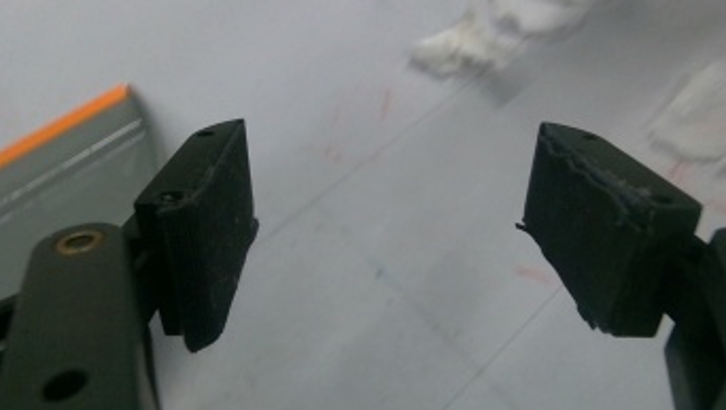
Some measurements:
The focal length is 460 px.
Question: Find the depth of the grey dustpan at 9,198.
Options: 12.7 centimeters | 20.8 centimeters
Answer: 20.8 centimeters

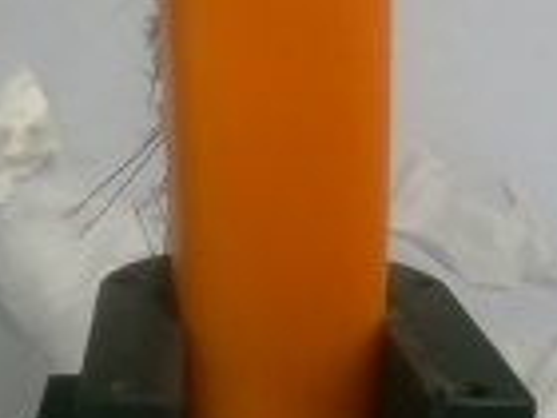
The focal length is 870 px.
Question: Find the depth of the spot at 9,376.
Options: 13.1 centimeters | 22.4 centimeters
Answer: 22.4 centimeters

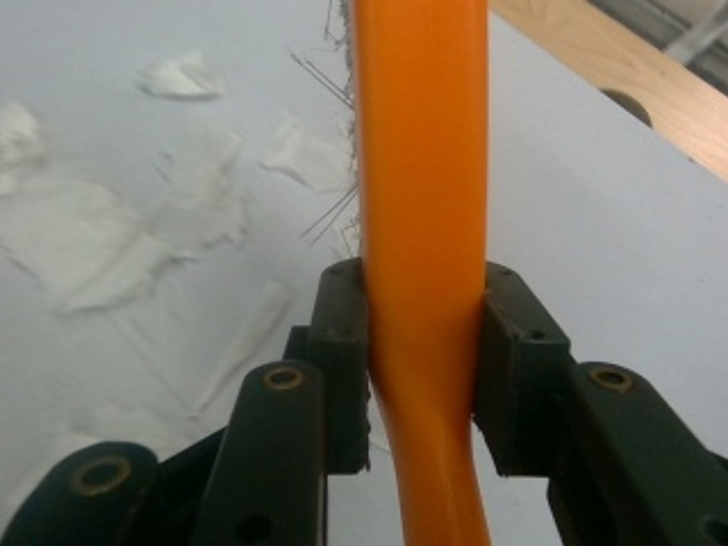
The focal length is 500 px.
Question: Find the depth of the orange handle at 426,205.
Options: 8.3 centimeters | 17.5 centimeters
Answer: 8.3 centimeters

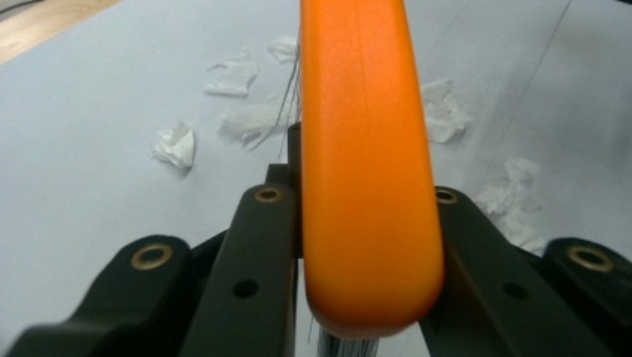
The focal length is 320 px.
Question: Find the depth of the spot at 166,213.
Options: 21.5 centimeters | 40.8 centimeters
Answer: 21.5 centimeters

